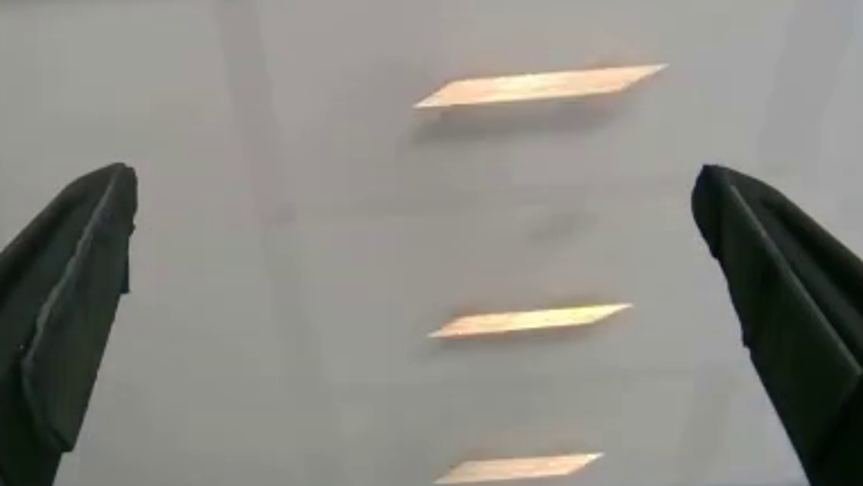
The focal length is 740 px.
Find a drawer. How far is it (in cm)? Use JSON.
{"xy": [391, 23], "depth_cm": 50.7}
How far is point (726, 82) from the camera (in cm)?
54.1
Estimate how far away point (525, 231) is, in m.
0.61
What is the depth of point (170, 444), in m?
0.77
